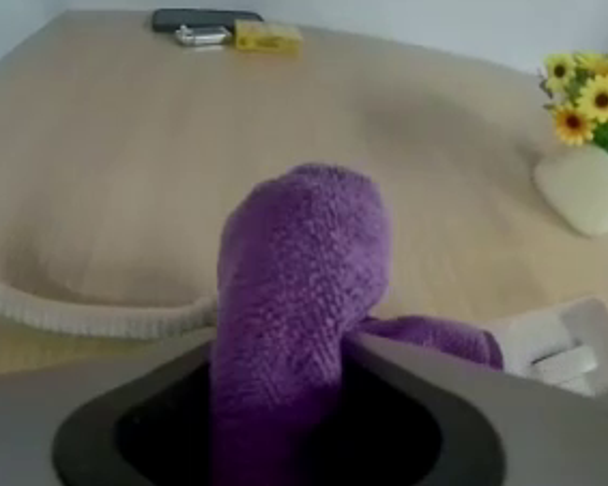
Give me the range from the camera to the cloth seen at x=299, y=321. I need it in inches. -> about 3.5 inches
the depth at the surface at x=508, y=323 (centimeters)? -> about 19.6 centimeters
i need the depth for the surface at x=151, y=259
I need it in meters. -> about 0.180 meters
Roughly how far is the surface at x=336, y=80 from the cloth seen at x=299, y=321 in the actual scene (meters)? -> about 0.348 meters
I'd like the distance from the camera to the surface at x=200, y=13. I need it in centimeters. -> about 39.2 centimeters
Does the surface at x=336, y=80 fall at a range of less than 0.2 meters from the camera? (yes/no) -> no
